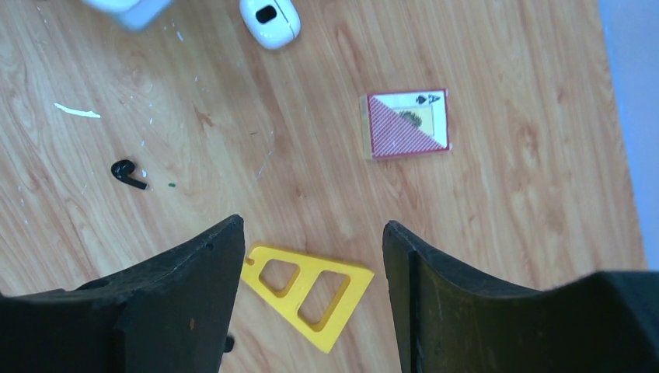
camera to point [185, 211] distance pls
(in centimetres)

30.8cm

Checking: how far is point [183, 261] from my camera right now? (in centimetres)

9.5cm

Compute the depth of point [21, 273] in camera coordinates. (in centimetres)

27.6cm

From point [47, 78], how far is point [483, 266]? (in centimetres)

48.0cm

